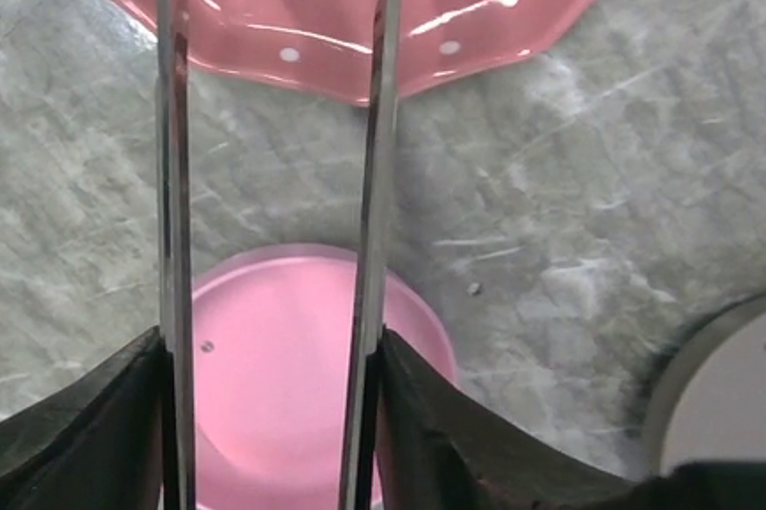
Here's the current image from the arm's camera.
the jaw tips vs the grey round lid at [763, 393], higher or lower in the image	higher
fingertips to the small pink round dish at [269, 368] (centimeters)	11.3
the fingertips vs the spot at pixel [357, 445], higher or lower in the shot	higher
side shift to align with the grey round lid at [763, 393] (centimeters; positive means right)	+17.7
